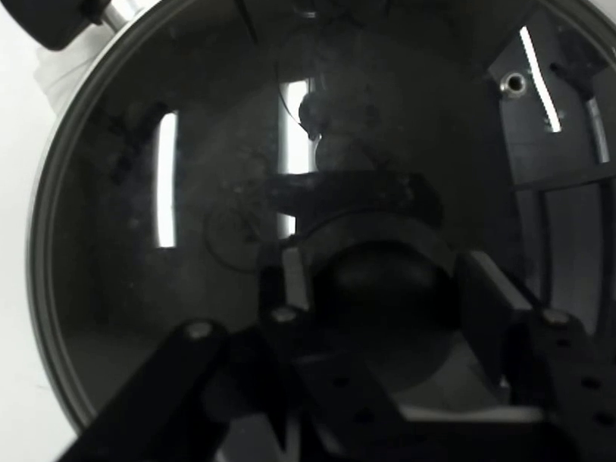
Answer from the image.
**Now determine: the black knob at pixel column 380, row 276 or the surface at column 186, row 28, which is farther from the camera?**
surface at column 186, row 28

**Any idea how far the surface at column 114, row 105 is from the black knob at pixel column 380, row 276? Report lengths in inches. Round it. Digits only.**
5

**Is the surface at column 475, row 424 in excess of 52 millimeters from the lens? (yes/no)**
Yes

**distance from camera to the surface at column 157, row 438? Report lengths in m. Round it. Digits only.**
0.09

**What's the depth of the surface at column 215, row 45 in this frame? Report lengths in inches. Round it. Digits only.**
8

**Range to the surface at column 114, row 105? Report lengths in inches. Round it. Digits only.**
8

